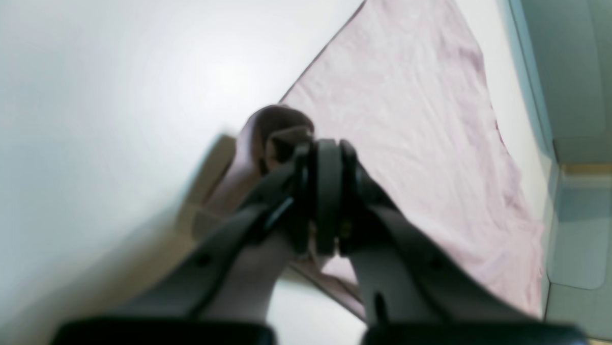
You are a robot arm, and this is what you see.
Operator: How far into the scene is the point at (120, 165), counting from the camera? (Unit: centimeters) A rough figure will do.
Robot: 12 centimeters or so.
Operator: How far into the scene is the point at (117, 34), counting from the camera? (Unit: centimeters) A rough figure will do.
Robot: 12 centimeters or so.
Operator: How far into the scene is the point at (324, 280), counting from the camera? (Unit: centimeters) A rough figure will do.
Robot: 18 centimeters or so.
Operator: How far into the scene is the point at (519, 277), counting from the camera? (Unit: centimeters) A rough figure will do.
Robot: 42 centimeters or so.
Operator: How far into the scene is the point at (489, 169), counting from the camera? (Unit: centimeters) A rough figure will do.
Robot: 35 centimeters or so.
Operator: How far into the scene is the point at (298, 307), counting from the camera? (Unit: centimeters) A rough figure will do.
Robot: 17 centimeters or so.
